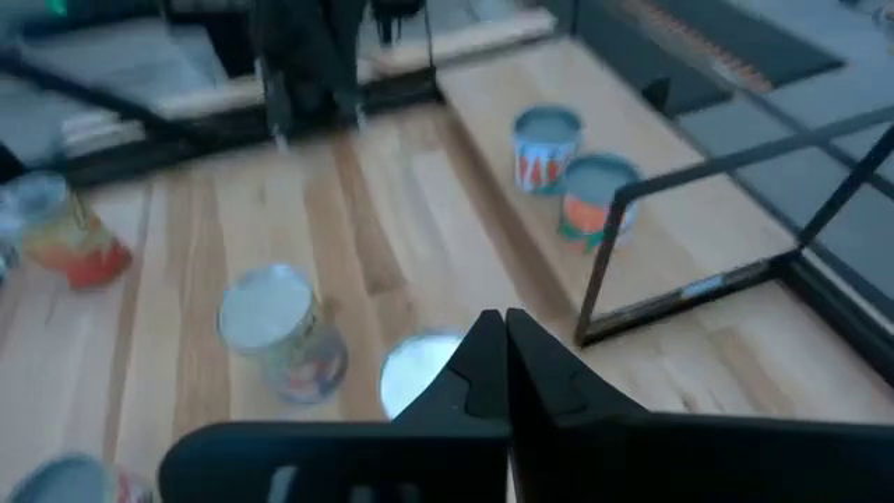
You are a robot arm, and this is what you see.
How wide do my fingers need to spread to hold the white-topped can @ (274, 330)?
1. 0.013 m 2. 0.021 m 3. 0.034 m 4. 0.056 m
4
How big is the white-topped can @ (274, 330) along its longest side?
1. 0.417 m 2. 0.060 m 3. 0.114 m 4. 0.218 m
3
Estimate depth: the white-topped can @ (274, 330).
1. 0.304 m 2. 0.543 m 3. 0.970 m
1
